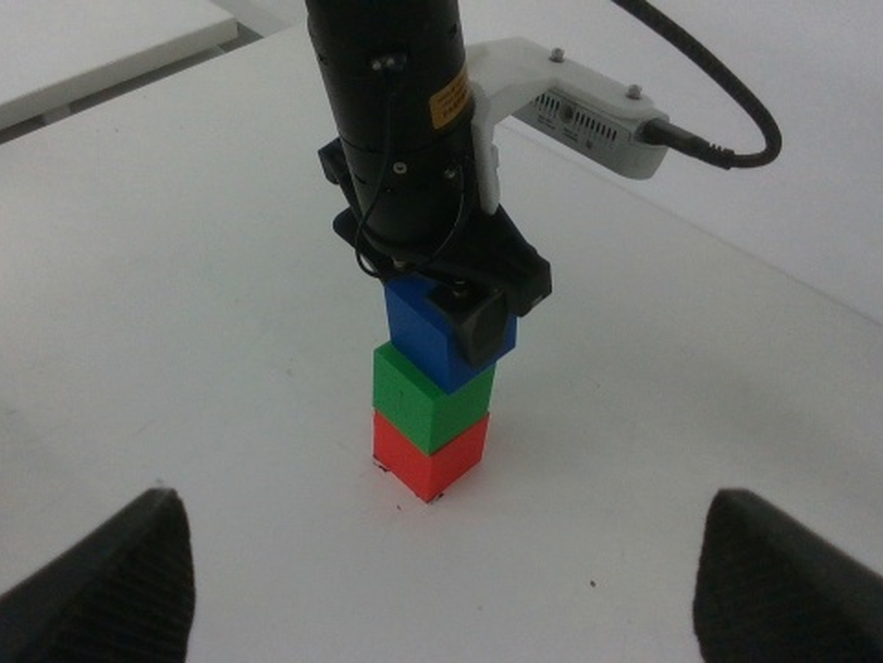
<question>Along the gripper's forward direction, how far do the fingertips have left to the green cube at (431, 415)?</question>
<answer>That'd be 30.5 centimeters.</answer>
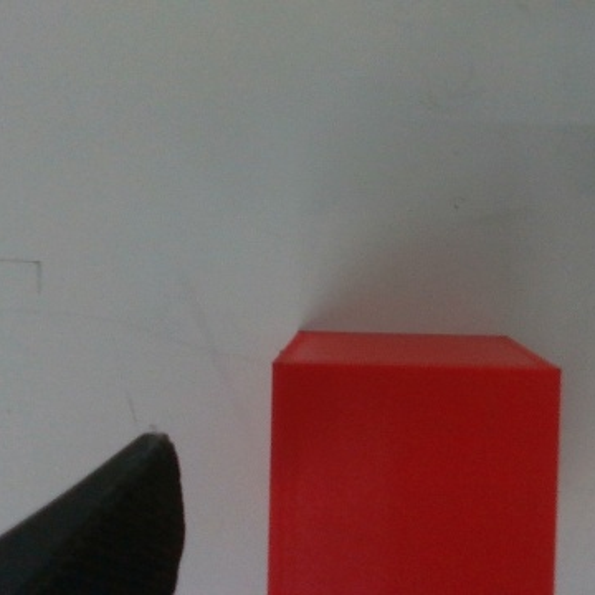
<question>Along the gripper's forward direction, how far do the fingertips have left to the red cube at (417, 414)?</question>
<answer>That'd be 1.5 centimeters.</answer>
